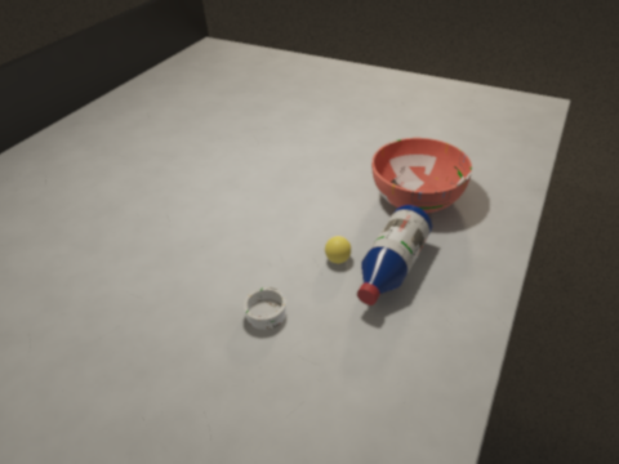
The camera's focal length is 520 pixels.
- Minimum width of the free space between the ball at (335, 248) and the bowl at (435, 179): 11.4cm
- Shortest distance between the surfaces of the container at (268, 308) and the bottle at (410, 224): 9.9cm
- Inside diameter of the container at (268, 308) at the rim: 5.0cm
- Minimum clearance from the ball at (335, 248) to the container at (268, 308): 10.0cm
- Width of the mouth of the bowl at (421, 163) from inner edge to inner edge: 16.6cm
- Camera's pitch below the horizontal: 40°
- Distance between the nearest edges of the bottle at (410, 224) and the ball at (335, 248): 3.1cm
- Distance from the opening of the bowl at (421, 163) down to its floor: 7.1cm
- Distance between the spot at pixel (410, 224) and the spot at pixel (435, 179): 21.6cm
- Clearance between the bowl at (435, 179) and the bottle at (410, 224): 2.4cm
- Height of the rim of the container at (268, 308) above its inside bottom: 1.9cm
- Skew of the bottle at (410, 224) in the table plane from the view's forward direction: 32°
